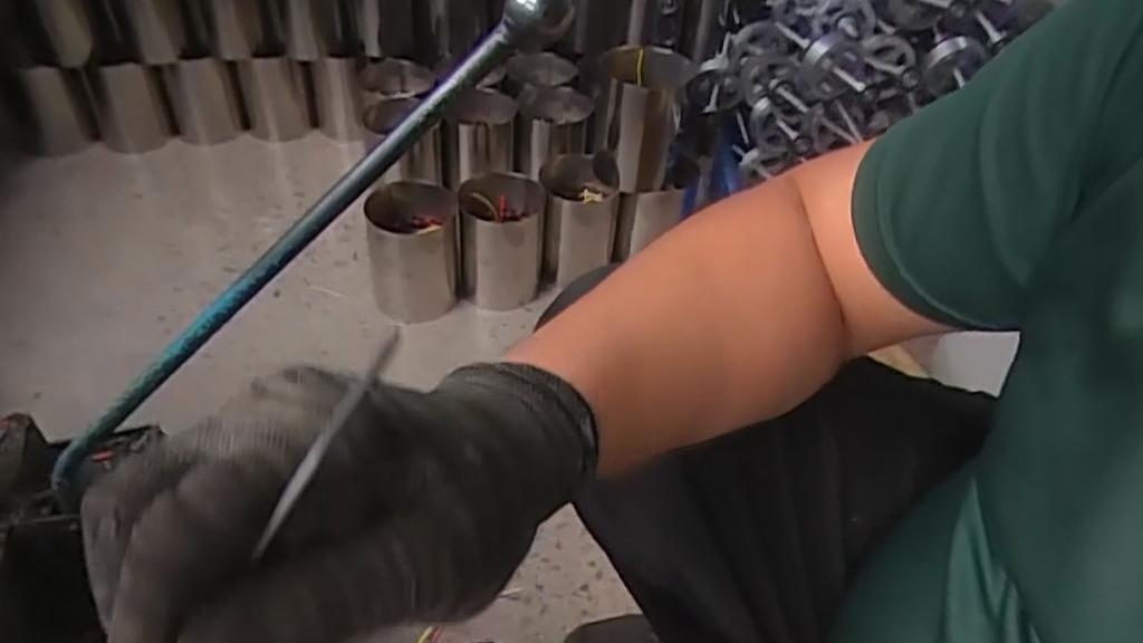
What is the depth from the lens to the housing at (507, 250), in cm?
117.3
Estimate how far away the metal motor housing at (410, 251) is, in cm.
114.9
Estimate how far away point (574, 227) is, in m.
1.158
